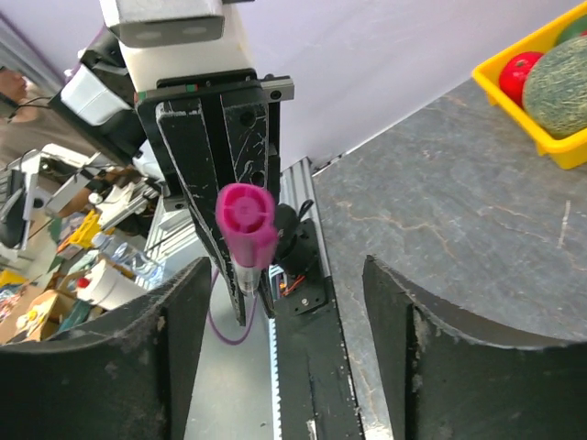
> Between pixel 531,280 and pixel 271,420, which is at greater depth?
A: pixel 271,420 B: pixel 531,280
A
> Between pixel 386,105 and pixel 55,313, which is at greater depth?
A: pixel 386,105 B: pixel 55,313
B
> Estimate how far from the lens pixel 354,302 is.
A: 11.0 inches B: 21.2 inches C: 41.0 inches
B
